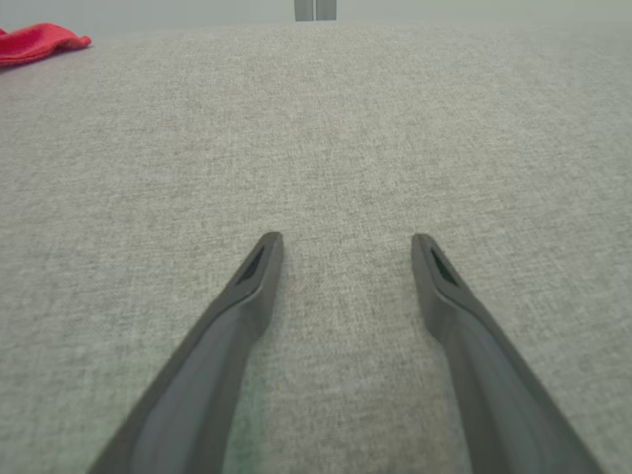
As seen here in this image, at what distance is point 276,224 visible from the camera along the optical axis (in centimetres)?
11.3

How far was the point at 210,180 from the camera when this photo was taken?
0.420 feet

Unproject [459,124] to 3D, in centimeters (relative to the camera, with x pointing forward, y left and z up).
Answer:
(14.6, -6.9, 5.4)

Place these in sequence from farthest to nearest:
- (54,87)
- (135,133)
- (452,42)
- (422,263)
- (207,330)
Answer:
(452,42), (54,87), (135,133), (422,263), (207,330)

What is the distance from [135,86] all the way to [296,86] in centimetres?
9.1

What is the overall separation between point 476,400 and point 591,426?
1.64 inches

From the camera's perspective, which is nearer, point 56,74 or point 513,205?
point 513,205

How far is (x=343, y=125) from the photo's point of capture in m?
0.148

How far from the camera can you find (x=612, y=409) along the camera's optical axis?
7.6 cm

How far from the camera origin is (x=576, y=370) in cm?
8.1

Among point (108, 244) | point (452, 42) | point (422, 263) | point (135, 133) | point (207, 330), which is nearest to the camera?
point (207, 330)

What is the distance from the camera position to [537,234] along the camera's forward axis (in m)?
0.106

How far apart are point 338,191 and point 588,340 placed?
3.58 inches

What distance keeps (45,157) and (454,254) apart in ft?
0.566

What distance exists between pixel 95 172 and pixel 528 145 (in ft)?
0.612

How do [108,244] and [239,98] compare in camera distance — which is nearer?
[108,244]

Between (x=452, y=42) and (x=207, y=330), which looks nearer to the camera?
(x=207, y=330)

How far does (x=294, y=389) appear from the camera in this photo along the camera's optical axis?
0.083m

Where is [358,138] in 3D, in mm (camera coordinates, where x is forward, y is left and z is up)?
(142, -19, 44)

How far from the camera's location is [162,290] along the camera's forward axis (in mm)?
100

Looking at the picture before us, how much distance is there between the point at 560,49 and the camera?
20.9 centimetres

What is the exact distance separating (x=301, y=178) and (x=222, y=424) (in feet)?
0.286

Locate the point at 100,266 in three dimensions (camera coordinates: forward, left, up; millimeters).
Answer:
(106, 69, -9)
